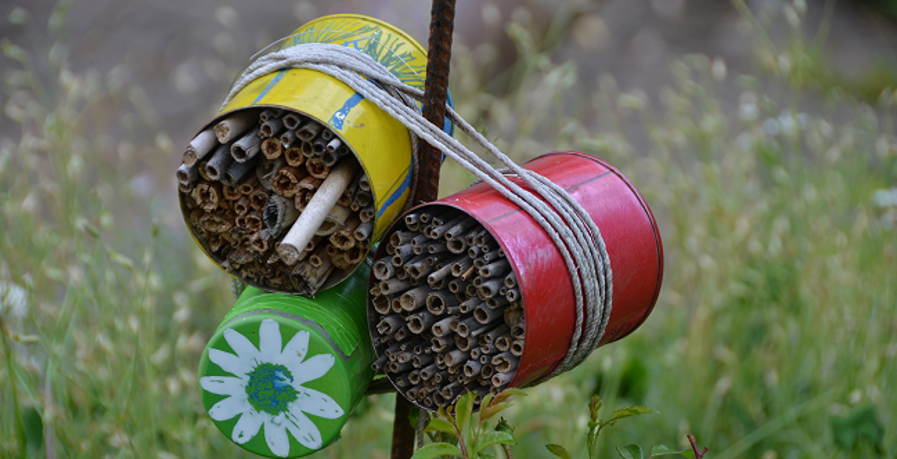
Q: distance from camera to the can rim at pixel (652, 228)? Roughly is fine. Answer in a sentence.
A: The estimated depth of the can rim at pixel (652, 228) from the camera is 50 cm.
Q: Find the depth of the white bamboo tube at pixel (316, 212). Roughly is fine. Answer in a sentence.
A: The picture puts the white bamboo tube at pixel (316, 212) at a depth of 44 cm.
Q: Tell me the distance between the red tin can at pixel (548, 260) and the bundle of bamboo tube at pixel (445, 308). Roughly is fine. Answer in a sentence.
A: A string stretched from the red tin can at pixel (548, 260) to the bundle of bamboo tube at pixel (445, 308) would measure 5 cm.
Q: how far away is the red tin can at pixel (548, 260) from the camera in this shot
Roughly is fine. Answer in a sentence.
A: The depth of the red tin can at pixel (548, 260) is 45 cm.
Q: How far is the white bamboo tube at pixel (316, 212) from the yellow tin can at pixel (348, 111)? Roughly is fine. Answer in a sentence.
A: Between the white bamboo tube at pixel (316, 212) and the yellow tin can at pixel (348, 111), the distance is 5 cm.
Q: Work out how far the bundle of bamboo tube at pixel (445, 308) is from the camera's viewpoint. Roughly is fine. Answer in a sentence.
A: The bundle of bamboo tube at pixel (445, 308) appears at a camera distance of 46 cm.
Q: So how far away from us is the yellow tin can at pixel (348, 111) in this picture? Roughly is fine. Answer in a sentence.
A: The depth at the yellow tin can at pixel (348, 111) is 46 cm.
